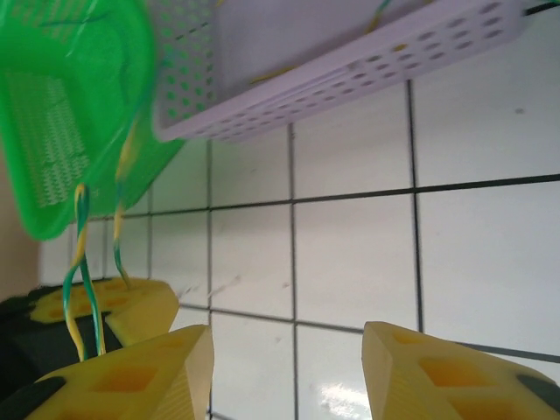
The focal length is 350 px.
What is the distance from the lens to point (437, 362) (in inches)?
2.77

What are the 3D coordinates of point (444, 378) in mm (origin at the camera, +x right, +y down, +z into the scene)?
(35, 35, 72)

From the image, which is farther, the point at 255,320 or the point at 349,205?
the point at 255,320

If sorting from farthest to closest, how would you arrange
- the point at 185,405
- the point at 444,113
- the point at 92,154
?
the point at 92,154 > the point at 444,113 > the point at 185,405

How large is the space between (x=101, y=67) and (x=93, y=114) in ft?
0.215

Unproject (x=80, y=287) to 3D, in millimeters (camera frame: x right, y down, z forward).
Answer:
(-106, 39, 181)

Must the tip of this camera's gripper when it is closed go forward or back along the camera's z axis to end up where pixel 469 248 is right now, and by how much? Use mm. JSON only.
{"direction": "forward", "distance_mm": 122}

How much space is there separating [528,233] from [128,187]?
0.362 meters

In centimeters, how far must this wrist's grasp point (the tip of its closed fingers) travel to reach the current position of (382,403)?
2.8

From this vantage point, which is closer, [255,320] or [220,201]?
[255,320]

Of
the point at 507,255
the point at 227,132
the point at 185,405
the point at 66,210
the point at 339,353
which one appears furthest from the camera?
the point at 66,210

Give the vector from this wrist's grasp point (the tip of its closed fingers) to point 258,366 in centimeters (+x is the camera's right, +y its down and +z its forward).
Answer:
(-2.1, 10.0, 21.1)

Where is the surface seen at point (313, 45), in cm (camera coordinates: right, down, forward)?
(2.8, -13.9, 28.4)

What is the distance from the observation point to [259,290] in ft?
1.010

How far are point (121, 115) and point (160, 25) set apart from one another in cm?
19.4

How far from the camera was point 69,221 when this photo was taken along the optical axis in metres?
0.332

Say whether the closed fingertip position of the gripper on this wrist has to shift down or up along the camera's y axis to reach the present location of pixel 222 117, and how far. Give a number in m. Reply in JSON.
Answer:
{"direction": "up", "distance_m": 0.098}

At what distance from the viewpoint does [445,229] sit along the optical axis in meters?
0.223

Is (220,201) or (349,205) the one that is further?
(220,201)

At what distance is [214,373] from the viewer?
0.334 m

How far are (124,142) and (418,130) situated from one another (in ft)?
0.744

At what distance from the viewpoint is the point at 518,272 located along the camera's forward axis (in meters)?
0.200

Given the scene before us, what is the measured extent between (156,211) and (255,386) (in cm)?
21.9

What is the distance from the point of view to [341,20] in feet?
0.887

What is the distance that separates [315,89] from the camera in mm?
230

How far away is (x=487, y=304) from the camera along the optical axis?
208 millimetres

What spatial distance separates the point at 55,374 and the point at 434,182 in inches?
8.84
